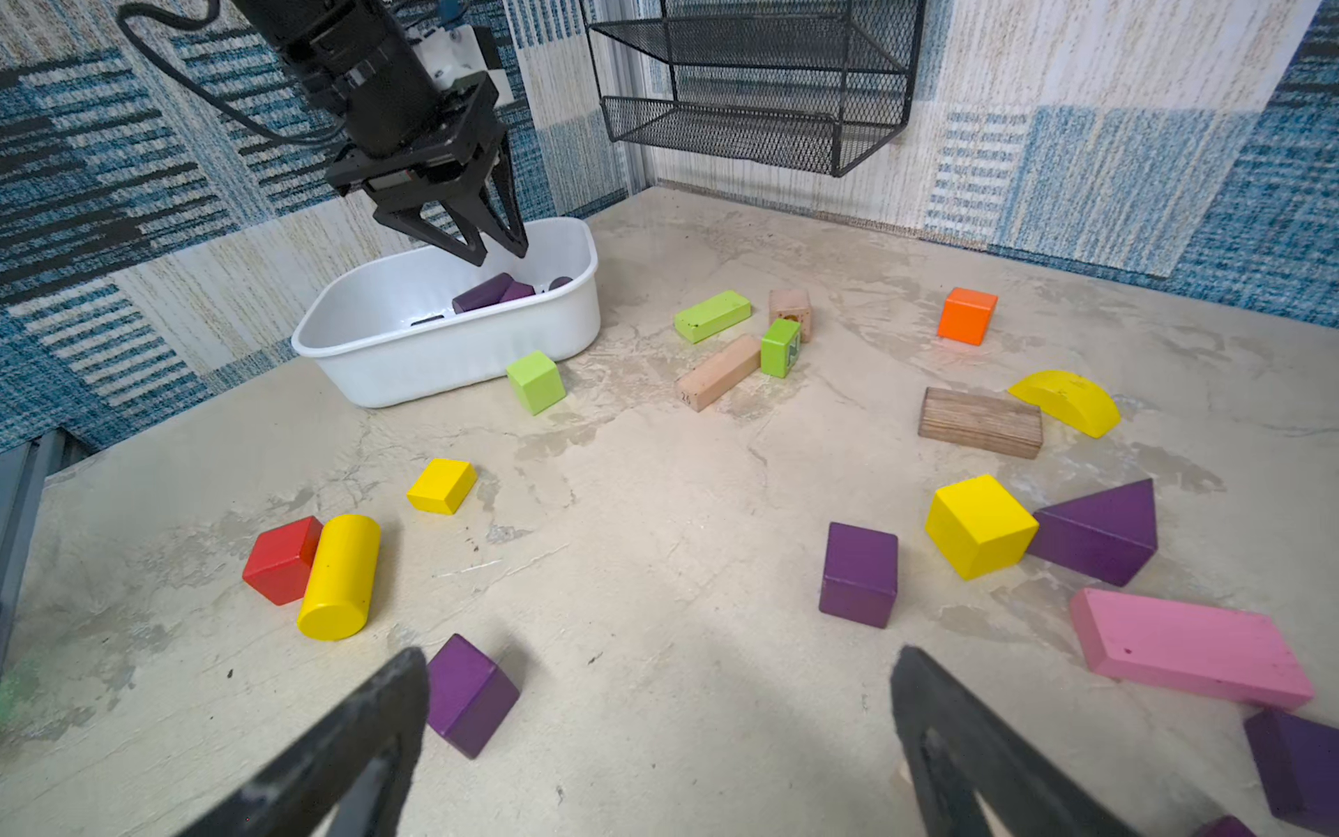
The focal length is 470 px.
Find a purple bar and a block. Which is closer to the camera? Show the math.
Purple bar: at (858, 597), depth ≈ 20.5 cm
Block: at (1215, 652), depth ≈ 17.8 cm
Depths: 17.8 < 20.5
Closer: block
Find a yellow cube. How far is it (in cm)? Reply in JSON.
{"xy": [978, 524], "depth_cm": 21.2}
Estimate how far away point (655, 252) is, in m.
0.538
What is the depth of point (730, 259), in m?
0.500
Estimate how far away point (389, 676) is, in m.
0.088
